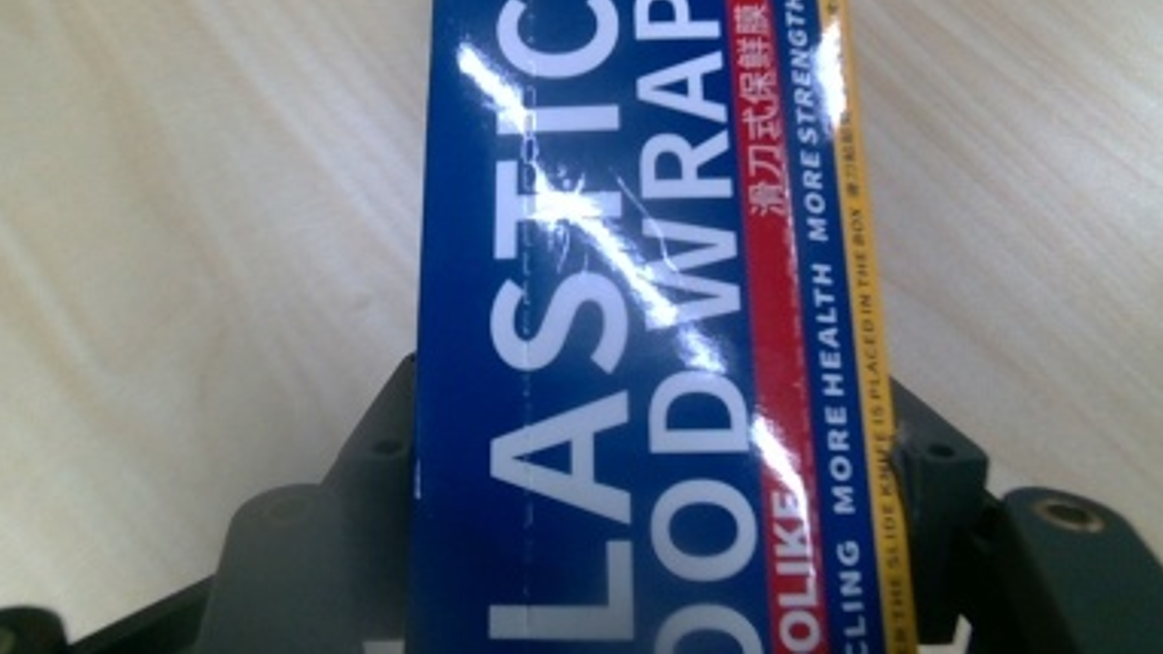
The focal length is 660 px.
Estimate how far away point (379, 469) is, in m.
0.068
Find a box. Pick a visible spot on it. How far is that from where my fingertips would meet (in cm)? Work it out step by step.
Where the fingertips would meet: at (623, 387), depth ≈ 11.2 cm
Box: at (659, 561), depth ≈ 5.8 cm
Forward = object depth − fingertip depth = 5.8 − 11.2 = -5.4 cm
Right of the fingertips ≈ -0.1 cm
Down from the fingertips ≈ 1.2 cm
Total distance = √(forward² + right² + down²) = √((-5.4)² + (-0.1)² + 1.2²) = 5.5 cm
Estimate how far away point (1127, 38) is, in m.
0.156
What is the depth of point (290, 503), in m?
0.067
